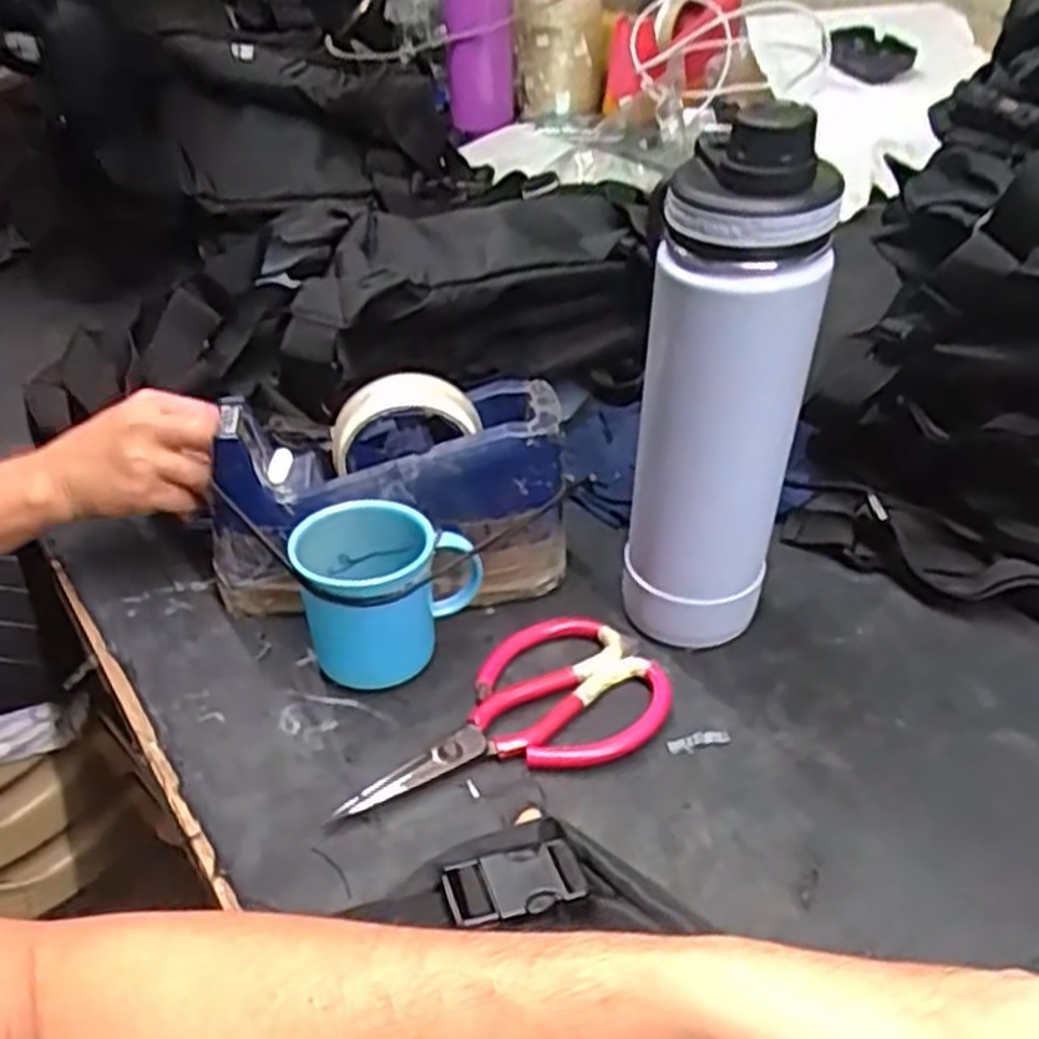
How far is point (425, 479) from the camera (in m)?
0.505
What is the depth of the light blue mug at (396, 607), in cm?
53.1
